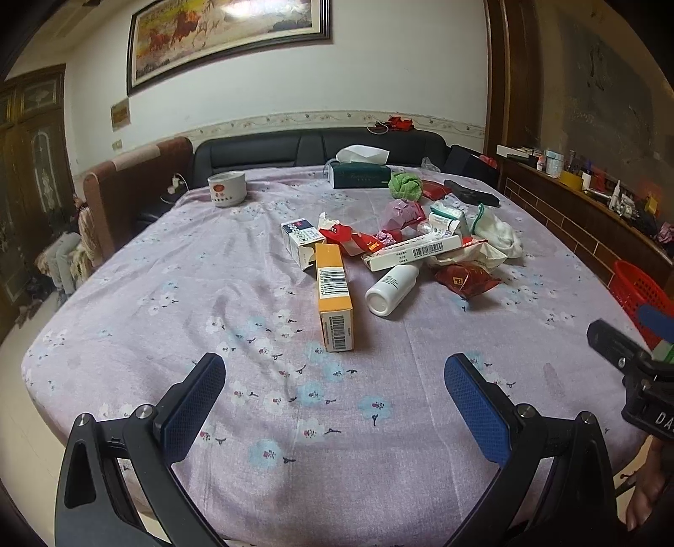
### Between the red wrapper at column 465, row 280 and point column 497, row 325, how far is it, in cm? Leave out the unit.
6.1

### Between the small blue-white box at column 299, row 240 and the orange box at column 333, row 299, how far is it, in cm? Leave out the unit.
13.1

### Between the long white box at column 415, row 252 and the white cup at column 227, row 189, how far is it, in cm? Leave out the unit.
41.4

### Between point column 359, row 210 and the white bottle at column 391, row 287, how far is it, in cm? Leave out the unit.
28.1

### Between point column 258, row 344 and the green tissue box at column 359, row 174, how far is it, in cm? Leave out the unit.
50.2

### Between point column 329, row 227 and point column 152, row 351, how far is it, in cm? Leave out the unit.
24.1

